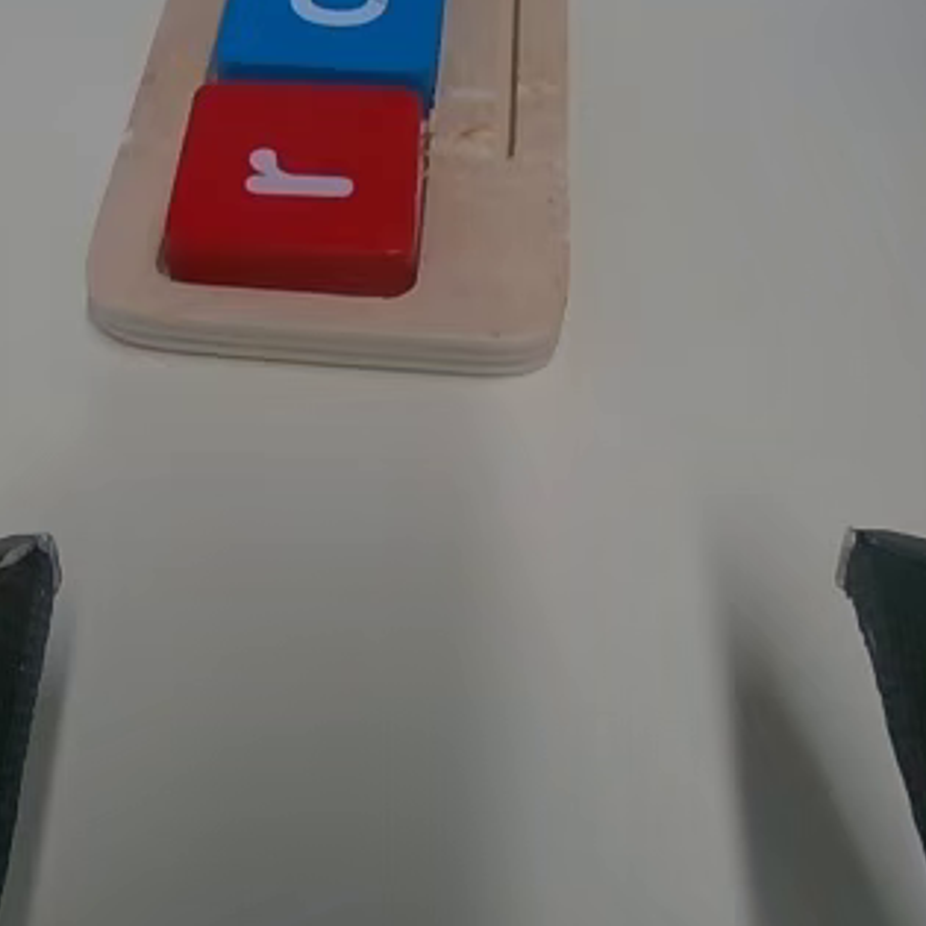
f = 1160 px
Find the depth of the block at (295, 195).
14.5 cm
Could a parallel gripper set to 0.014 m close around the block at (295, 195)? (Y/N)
N
